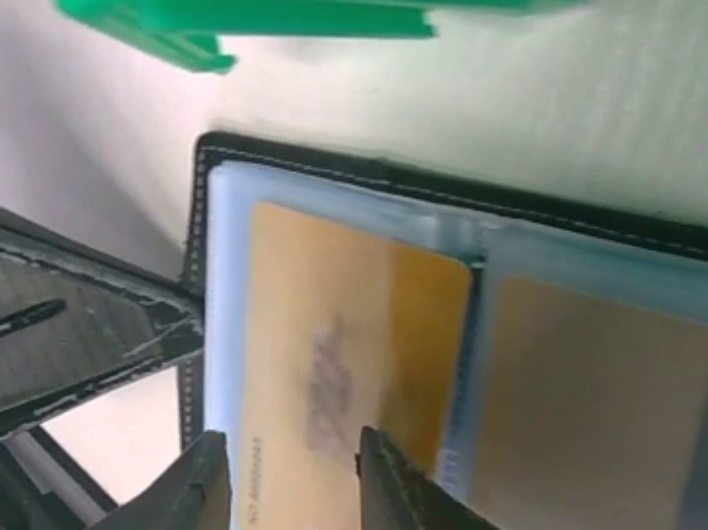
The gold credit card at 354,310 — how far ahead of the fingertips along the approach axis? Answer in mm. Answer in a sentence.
Moving straight along its axis, the tool tip reaches the level of the gold credit card at 354,310 after 23 millimetres.

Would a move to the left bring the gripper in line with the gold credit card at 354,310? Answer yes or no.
no

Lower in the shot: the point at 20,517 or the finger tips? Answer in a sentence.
The point at 20,517 is lower in the shot.

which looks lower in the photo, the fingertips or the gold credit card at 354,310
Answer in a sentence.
The fingertips are lower in the photo.

